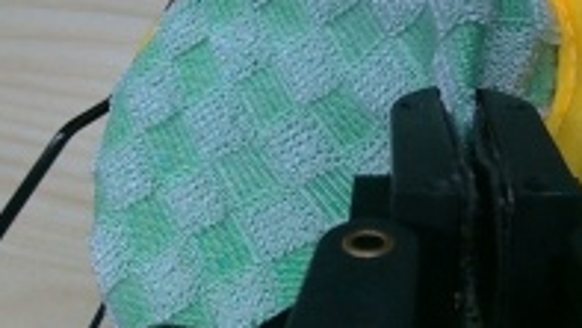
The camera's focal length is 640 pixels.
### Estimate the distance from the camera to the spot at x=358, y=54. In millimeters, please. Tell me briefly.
117 millimeters from the camera.

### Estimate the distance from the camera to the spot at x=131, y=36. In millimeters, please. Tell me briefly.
249 millimeters from the camera.

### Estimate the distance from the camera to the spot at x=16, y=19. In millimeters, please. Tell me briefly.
268 millimeters from the camera.

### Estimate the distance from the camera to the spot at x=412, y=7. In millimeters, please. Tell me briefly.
114 millimeters from the camera.

